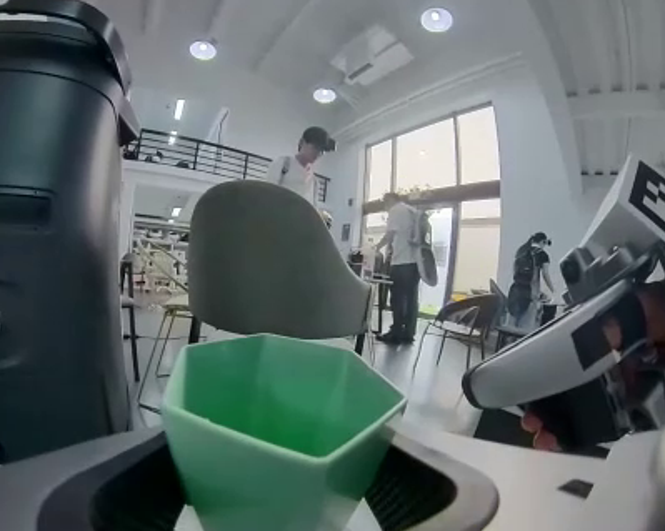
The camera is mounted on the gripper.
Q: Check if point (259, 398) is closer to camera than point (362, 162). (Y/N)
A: Y
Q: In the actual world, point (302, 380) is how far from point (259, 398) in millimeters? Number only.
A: 23
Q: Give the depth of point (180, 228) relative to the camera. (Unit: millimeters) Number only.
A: 4658
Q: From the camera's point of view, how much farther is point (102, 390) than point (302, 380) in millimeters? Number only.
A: 160
